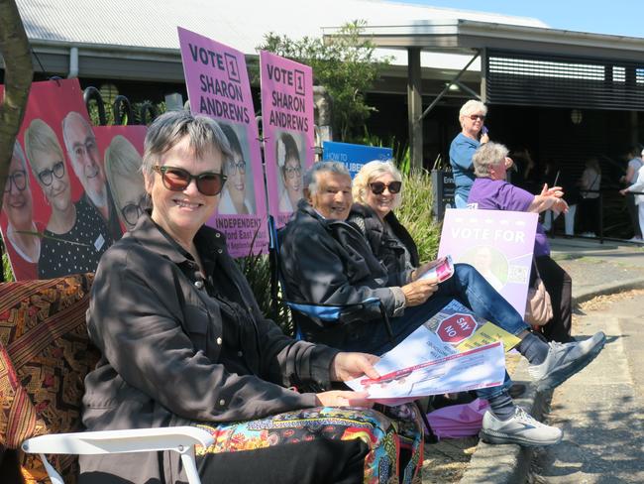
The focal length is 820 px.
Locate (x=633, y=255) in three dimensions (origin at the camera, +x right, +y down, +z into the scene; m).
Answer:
(4.91, 0.21, 12.94)

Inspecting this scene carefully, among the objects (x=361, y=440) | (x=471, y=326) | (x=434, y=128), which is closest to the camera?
(x=361, y=440)

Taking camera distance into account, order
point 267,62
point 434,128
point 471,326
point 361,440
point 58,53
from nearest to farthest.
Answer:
point 361,440, point 471,326, point 267,62, point 58,53, point 434,128

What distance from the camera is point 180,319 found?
2.55 m

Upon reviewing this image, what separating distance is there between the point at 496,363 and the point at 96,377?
138cm

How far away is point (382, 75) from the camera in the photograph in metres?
15.4

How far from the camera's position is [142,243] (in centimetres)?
266

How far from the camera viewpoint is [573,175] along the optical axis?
2119 cm

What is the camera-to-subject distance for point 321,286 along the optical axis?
409 cm

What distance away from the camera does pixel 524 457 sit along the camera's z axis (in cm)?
432

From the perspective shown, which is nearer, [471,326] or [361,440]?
[361,440]

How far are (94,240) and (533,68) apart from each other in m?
11.4

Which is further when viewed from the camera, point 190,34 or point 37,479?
point 190,34

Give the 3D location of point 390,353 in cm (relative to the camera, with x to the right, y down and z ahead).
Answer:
(26, 42, 307)

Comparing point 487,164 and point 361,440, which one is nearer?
point 361,440

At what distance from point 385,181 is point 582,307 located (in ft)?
15.1

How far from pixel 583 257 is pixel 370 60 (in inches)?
178

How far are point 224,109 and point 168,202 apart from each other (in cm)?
214

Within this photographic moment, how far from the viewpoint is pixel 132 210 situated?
4.00 meters

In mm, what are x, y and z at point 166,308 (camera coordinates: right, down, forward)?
(-476, 205, 2520)

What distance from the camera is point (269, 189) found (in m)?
5.32

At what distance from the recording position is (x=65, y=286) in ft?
8.95

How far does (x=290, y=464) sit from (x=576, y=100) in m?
13.6
